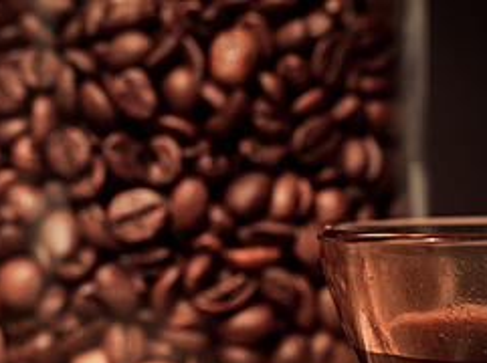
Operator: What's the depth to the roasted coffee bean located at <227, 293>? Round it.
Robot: 11 inches
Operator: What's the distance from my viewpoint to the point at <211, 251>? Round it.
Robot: 11 inches
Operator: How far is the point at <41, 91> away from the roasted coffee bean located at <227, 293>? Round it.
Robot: 2 inches
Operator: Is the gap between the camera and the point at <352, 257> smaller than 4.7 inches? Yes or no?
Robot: no
